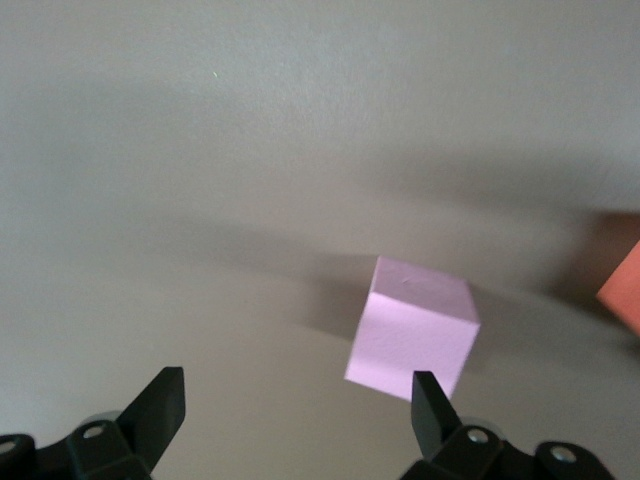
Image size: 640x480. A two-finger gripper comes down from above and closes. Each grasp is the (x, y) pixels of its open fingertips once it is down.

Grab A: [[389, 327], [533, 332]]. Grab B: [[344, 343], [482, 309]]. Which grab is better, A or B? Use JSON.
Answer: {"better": "B", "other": "finger_hits_object"}

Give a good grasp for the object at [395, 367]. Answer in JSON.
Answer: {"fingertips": [[346, 308], [474, 347]]}

